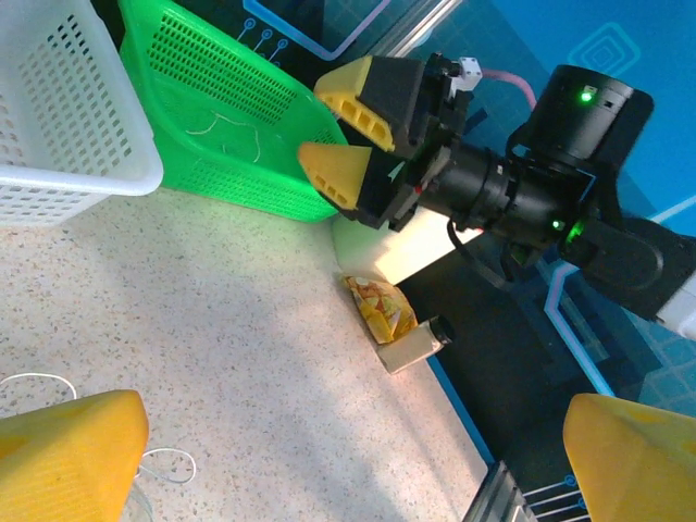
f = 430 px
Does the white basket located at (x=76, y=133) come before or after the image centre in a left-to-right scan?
before
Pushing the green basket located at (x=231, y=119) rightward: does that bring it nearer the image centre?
yes
